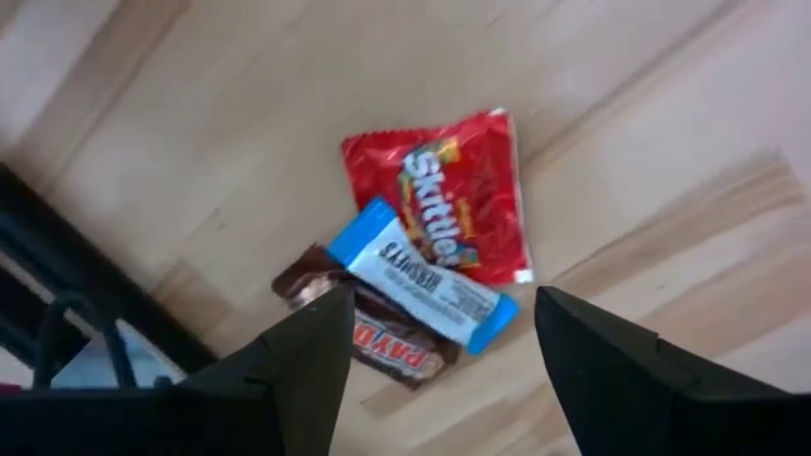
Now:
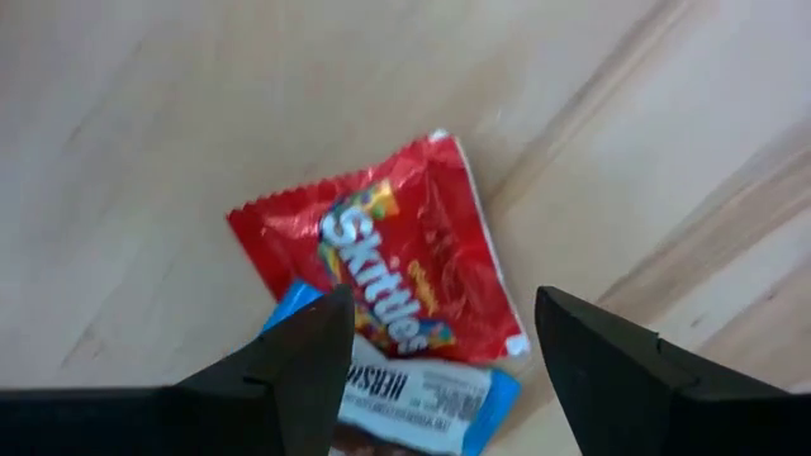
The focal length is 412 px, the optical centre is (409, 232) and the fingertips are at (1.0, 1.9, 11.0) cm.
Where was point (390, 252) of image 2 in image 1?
[447, 188]
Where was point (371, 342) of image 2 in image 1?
[420, 252]
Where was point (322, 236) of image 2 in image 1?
[402, 168]
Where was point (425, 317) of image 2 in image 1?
[461, 240]
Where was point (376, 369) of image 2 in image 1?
[423, 267]
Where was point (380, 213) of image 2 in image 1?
[446, 159]
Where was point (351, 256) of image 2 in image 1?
[420, 186]
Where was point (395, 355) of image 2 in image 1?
[435, 264]
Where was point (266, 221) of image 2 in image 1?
[365, 151]
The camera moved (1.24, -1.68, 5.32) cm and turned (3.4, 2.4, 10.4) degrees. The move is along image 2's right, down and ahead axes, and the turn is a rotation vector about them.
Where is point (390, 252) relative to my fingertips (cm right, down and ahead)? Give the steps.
In image 1: (447, 188)
Lens distortion: small
Corrected for the turn = (447, 188) rotated by (-3.4, -2.4, -10.4) degrees = (423, 208)
Shift in y = 208 - 252 = -44 px
Pixels from centre = 208 - 232 = -24 px
Depth = (focal length * move down - pixels from centre * move ahead) / shift = (412 * (-1.68) - (-24) * 5.32) / (-44) = (-692.16 - (-127.68)) / (-44) = -564.48 / (-44) = 12.8 cm
Right of the camera = (x - centre x) * depth / focal length = (390 - 409) * 12.8 / 412 = -0.6 cm
Down from the camera = (y - centre y) * depth / focal length = (252 - 232) * 12.8 / 412 = 0.6 cm
From the fingertips = (right, down, depth) - fingertips = (-0.6, 0.6, 12.8) - (1.0, 1.9, 11.0) = (-1.6, -1.3, 1.8) cm
Would the fingertips close on that exact spot? no
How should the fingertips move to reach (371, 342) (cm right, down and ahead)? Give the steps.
In image 1: (420, 252)
Lens distortion: small
Corrected for the turn = (420, 252) rotated by (-3.4, -2.4, -10.4) degrees = (409, 276)
Shift in y = 276 - 342 = -66 px
Pixels from centre = 276 - 232 = 44 px
Depth = (focal length * move down - pixels from centre * move ahead) / shift = (412 * (-1.68) - 44 * 5.32) / (-66) = (-692.16 - 234.08) / (-66) = -926.24 / (-66) = 14.0 cm
Right of the camera = (x - centre x) * depth / focal length = (371 - 409) * 14.0 / 412 = -1.3 cm
Down from the camera = (y - centre y) * depth / focal length = (342 - 232) * 14.0 / 412 = 3.7 cm
From the fingertips = (right, down, depth) - fingertips = (-1.3, 3.7, 14.0) - (1.0, 1.9, 11.0) = (-2.3, 1.8, 3.0) cm
Would the fingertips close on that exact spot? no
